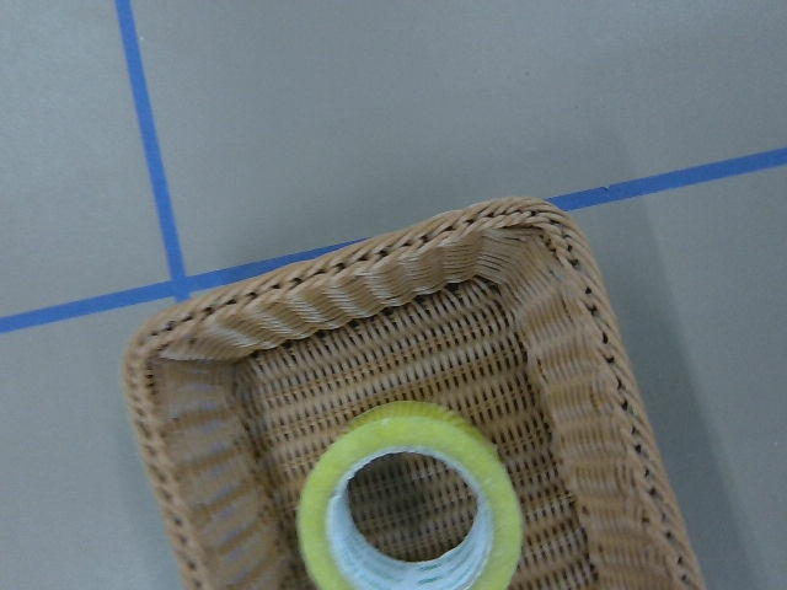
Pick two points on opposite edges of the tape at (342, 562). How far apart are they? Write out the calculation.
Actual size ≈ 11.6 cm
Opposite edges: (301, 495), (515, 495)
Size in pixels = 515 - 301 = 214 px
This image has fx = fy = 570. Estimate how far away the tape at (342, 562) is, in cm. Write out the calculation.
Depth = focal length · actual size / size in pixels = 570 · 11.6 / 214 = 30.9 cm
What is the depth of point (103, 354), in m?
0.39
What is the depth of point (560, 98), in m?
0.39
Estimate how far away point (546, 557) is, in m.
0.35
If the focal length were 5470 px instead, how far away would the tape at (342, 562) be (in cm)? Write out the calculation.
Depth = focal length · actual size / size in pixels = 5470 · 11.6 / 214 = 296.5 cm
